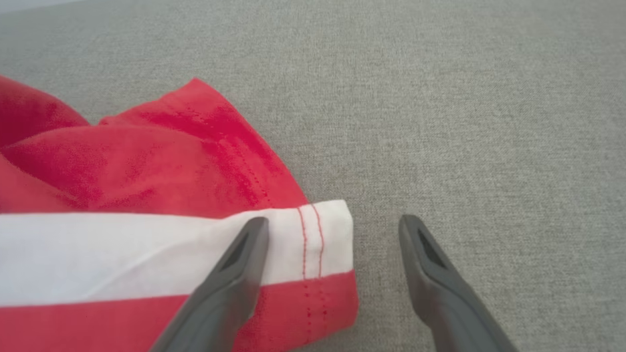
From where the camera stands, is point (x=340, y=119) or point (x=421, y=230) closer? Point (x=421, y=230), I think.
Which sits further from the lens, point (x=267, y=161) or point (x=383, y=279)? point (x=267, y=161)
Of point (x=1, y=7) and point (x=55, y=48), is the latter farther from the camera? No.
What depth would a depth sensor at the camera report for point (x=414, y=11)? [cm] It's roughly 23.5 centimeters from the lens.
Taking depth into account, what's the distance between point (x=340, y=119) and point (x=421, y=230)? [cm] It comes to 9.2 centimeters.
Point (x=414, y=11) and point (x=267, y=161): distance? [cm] They're about 16.7 centimeters apart.
